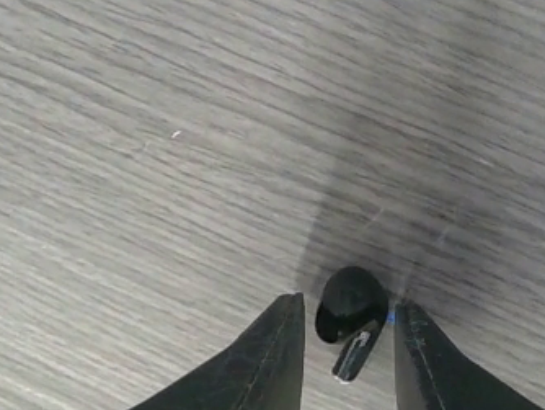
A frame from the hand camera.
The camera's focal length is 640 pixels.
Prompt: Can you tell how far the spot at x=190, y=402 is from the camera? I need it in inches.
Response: 3.4 in

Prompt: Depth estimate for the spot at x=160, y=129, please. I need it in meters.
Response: 0.154 m

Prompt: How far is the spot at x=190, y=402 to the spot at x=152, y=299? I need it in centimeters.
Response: 8.7 cm

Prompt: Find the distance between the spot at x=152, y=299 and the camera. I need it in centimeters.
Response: 17.0 cm

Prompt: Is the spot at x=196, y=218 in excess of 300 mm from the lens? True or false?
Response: False

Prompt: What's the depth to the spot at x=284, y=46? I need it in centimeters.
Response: 13.7 cm

